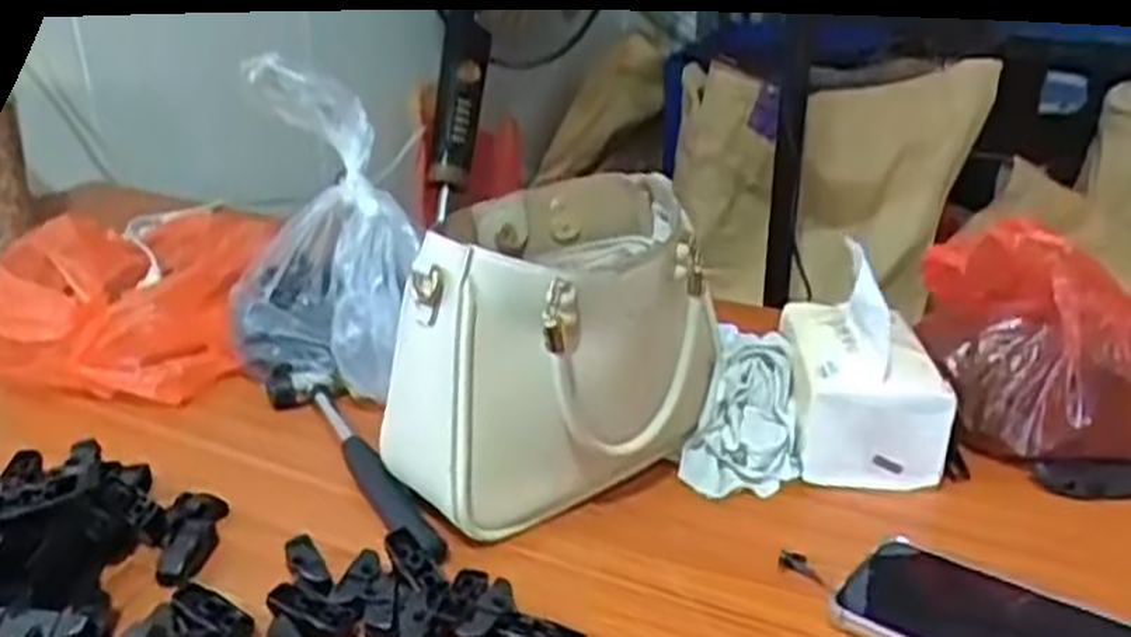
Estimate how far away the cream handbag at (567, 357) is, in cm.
65.3
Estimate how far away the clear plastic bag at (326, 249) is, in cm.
76.0
